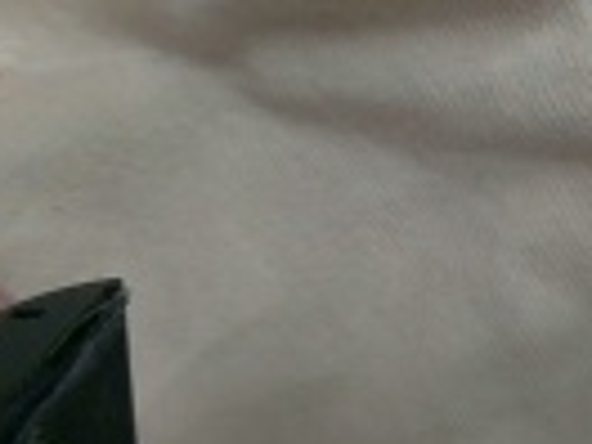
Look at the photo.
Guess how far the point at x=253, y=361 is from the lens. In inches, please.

4.7 in

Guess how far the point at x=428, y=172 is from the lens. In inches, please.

4.2 in

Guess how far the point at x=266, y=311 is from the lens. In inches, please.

4.7 in

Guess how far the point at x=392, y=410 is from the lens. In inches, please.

4.5 in

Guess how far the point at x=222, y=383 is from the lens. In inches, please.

4.8 in

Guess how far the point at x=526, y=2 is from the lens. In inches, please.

3.6 in

